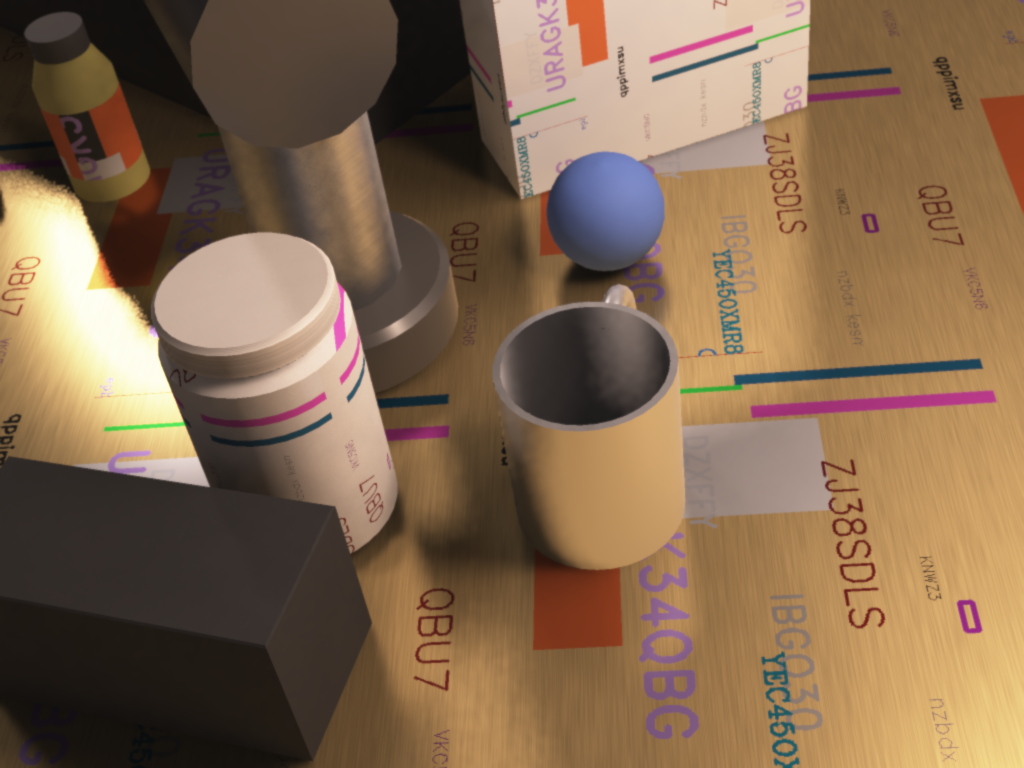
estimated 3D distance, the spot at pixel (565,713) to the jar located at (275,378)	16 cm
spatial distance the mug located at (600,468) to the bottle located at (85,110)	38 cm
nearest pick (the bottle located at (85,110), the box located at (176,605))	the box
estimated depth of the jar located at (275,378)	50 cm
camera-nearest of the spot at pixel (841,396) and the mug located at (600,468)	the mug located at (600,468)
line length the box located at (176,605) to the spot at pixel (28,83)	52 cm
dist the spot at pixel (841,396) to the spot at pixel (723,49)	21 cm
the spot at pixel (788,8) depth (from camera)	72 cm
